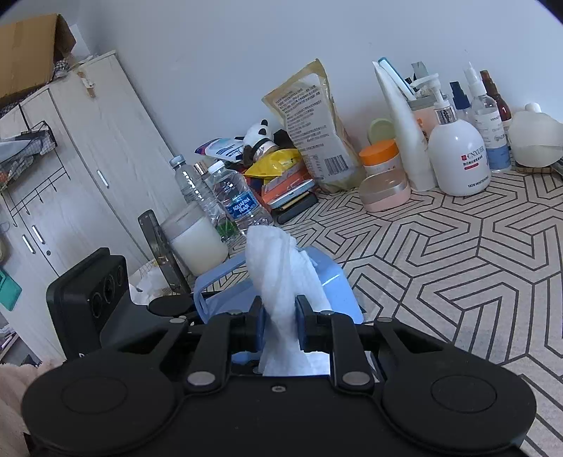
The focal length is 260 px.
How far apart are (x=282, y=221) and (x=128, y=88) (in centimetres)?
105.4

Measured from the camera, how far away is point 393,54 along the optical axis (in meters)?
0.32

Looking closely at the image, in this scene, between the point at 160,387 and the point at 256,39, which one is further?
the point at 256,39

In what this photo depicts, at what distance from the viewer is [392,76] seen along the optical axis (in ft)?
0.85

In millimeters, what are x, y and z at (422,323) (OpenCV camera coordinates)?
(104, 56, 162)

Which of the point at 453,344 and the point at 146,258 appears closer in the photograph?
the point at 453,344

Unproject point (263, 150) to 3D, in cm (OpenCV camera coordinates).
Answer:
(-3.1, -19.5, 52.2)

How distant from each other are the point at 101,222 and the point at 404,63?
1.10 metres

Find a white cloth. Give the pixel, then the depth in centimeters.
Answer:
(282, 274), 12.8 centimeters

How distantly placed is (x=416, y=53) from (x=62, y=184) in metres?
1.17

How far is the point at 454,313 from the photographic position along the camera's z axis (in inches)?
5.93

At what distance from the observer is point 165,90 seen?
81.0 centimetres

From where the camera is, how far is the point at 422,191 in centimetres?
30.3

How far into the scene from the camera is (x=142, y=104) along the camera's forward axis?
97.2 cm

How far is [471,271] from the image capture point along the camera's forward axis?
6.59 inches

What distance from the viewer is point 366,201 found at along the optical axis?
329 mm

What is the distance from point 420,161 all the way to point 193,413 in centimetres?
33.7

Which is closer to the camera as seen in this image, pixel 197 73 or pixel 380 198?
pixel 380 198
